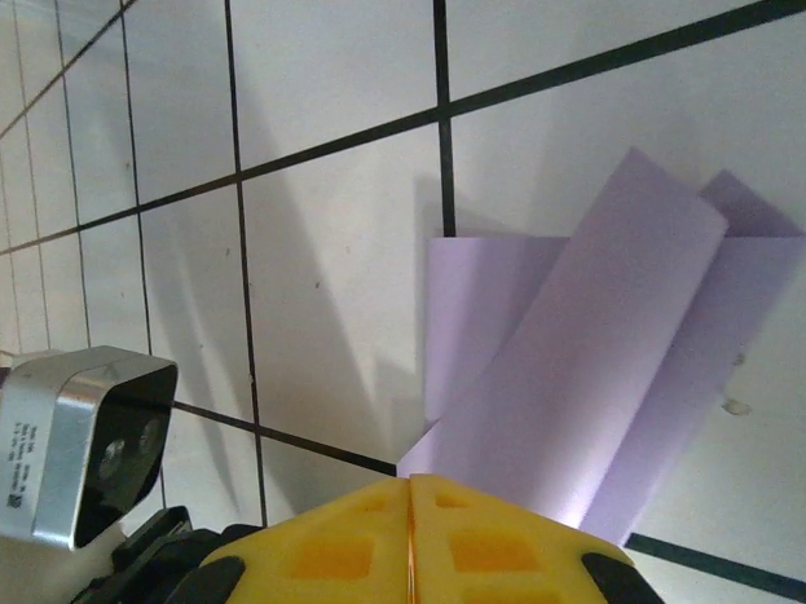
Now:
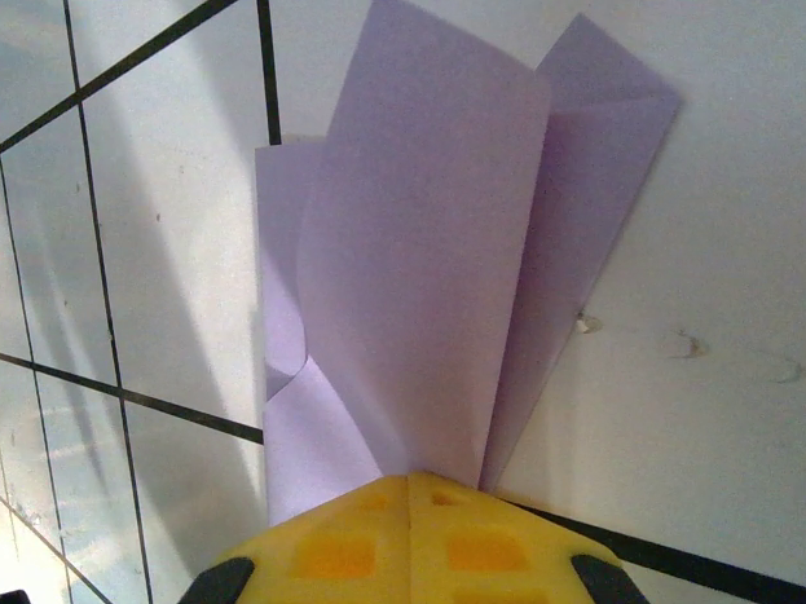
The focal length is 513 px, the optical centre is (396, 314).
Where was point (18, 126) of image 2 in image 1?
[165, 192]
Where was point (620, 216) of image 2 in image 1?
[760, 317]
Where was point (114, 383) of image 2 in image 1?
[251, 419]
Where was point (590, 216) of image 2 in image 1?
[735, 315]
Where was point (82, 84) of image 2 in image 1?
[244, 168]
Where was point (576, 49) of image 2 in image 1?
[725, 197]
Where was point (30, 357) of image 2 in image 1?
hidden
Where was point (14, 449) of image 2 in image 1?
hidden
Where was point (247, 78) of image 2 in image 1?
[423, 183]
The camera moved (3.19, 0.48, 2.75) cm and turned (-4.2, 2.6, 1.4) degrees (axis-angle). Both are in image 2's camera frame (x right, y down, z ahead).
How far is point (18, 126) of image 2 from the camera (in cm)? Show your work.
Match in image 1: (165, 192)
Lens distortion: small
Without the rotation = (165, 192) rotated by (4.2, -2.6, -1.4) degrees = (128, 155)
Shift in x = 128 − 18 = 110 px
Pixels from centre = 128 − 396 = -268 px
Depth = (focal length × move right − pixels from centre × move ahead) / shift = (513 × 3.19 − (-268) × 2.75) / 110 = (1636.47 − (-737)) / 110 = 2373.47 / 110 = 21.6 cm
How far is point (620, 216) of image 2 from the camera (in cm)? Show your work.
Match in image 1: (760, 317)
Lens distortion: small
Without the rotation = (760, 317) rotated by (4.2, -2.6, -1.4) degrees = (727, 271)
Shift in x = 727 − 620 = 107 px
Pixels from centre = 727 − 396 = 331 px
Depth = (focal length × move right − pixels from centre × move ahead) / shift = (513 × 3.19 − 331 × 2.75) / 107 = (1636.47 − 910.25) / 107 = 726.22 / 107 = 6.8 cm
